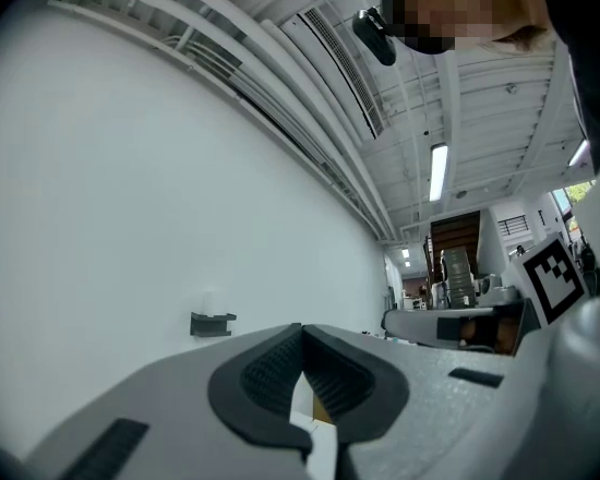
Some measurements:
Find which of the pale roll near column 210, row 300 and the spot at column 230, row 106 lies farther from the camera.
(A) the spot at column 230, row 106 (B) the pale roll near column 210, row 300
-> A
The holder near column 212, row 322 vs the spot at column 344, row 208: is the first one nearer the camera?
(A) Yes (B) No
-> A
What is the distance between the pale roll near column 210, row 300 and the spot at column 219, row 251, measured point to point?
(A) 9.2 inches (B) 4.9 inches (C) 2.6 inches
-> A
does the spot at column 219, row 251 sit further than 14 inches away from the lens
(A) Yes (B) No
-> A
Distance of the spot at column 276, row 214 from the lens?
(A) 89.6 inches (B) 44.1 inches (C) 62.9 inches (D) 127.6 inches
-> B
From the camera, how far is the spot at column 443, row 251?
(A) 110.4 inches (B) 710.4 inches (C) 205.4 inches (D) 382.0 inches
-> A
